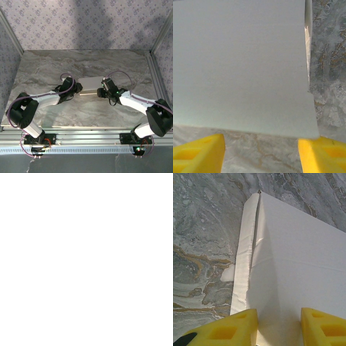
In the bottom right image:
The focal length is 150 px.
sensor-to-box at (313, 274) distance	5 inches
farther item, the surface at (302, 251) vs the surface at (209, 338)	the surface at (302, 251)
camera-to-surface at (196, 225) distance	5 inches
more distant of the surface at (242, 321) / the surface at (296, 277)	the surface at (296, 277)
the surface at (267, 275) distance from viewpoint	4 inches
3D dist the box at (313, 274) to the surface at (242, 321)	3 inches
the surface at (235, 306) z distance from camera	5 inches
